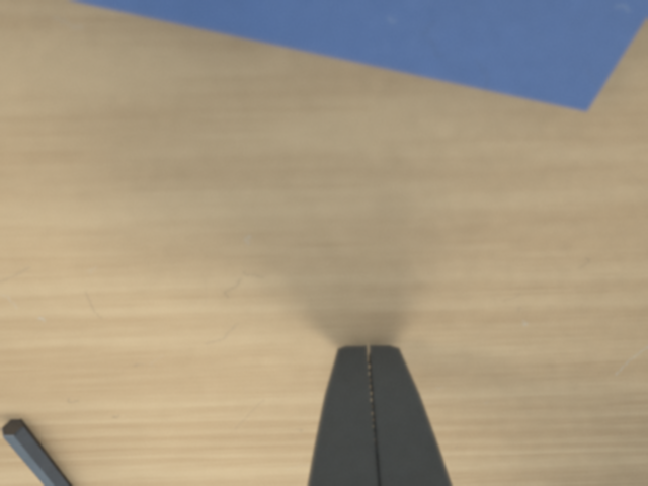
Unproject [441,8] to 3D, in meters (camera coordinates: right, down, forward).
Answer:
(0.017, -0.033, 0.075)

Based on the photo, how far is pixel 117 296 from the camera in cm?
12.4

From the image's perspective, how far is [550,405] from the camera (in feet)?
0.55

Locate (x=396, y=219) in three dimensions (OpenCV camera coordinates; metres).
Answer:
(0.015, -0.005, 0.112)

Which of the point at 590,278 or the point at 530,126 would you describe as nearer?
the point at 530,126

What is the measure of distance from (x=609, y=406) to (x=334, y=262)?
112mm

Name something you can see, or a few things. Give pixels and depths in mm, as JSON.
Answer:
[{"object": "hex key", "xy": [33, 454], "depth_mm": 165}]

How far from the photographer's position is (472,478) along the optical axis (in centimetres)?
20.3

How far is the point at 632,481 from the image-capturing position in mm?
211

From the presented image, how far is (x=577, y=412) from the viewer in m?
0.17

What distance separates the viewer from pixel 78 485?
19.3 cm

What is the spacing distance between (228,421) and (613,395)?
0.393 ft

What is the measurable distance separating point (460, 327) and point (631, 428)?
91mm

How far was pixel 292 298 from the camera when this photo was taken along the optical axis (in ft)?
0.42

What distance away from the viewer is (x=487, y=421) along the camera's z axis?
6.81 inches

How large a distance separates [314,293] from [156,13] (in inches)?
2.82
